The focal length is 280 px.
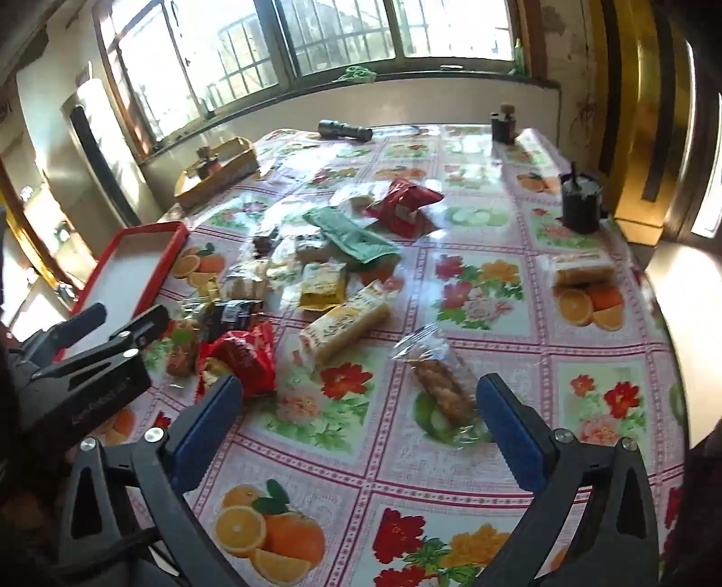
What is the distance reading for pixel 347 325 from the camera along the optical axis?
0.23 meters

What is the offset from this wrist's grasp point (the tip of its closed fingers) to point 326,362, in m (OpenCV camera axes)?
(-0.028, 0.018, 0.102)

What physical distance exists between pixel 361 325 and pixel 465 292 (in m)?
0.10

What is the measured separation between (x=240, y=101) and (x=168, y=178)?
2.713 feet

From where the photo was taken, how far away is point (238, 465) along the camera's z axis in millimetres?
176

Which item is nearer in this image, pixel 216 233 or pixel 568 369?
pixel 568 369

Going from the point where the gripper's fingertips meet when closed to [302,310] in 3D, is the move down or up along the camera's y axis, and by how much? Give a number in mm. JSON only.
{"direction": "up", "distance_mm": 24}

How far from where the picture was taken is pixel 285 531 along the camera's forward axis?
136mm

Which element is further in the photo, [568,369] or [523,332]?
[523,332]

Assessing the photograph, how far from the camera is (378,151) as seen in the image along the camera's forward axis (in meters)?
0.52

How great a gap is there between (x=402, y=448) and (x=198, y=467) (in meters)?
0.14

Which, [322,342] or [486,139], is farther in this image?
[486,139]

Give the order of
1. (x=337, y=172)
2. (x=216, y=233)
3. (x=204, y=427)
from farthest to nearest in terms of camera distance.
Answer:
(x=337, y=172), (x=216, y=233), (x=204, y=427)

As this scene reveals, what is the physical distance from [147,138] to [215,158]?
1.85m

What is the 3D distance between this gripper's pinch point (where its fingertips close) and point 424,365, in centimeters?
8.2

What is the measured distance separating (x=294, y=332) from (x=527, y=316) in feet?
0.71

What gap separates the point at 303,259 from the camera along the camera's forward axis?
0.31 meters

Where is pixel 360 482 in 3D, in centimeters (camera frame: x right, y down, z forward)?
(0.2, 12.5, 15.9)

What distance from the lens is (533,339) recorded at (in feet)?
0.66

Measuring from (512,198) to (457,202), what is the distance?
0.280 ft

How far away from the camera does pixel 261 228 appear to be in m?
0.39

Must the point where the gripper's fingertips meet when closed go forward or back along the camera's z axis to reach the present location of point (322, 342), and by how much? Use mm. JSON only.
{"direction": "forward", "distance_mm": 96}

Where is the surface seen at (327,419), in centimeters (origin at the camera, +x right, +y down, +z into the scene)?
(-2.3, 9.3, 19.7)

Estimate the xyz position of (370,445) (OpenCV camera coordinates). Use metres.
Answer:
(0.009, 0.105, 0.177)

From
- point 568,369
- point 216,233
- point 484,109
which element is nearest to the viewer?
point 568,369

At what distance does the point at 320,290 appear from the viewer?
26.8 cm

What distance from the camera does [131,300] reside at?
0.30 meters
